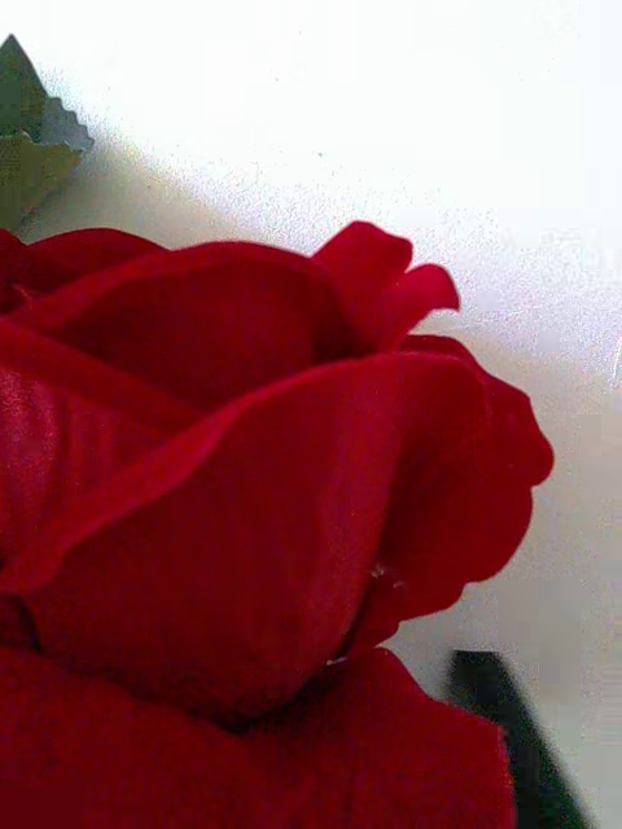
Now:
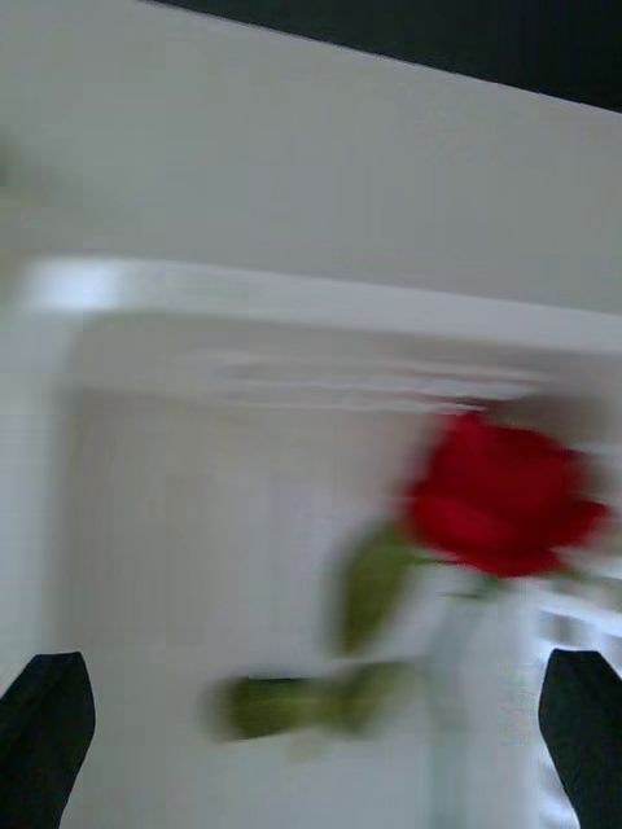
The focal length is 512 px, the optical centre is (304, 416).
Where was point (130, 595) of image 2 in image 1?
out of view
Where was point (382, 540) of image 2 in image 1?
out of view
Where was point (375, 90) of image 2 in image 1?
out of view
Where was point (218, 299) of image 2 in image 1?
out of view
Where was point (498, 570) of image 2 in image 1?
out of view
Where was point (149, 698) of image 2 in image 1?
out of view
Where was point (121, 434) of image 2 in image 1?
out of view
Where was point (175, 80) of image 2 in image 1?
out of view
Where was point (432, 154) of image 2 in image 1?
out of view
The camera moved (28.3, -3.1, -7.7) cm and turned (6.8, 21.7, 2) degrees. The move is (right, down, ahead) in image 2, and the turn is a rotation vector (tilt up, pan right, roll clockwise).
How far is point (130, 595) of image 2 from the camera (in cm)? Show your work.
In image 1: out of view, so can't triangulate
Estimated depth: about 22.4 cm
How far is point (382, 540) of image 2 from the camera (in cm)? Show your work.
In image 1: out of view, so can't triangulate
Estimated depth: about 25.3 cm
